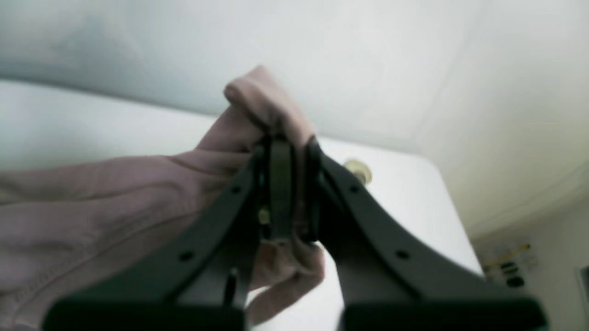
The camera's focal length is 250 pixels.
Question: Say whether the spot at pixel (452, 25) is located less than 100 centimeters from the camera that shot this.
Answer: Yep

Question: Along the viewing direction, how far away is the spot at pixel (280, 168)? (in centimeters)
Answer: Approx. 9.8 centimeters

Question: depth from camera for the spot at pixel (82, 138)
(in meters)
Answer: Approx. 0.398 meters

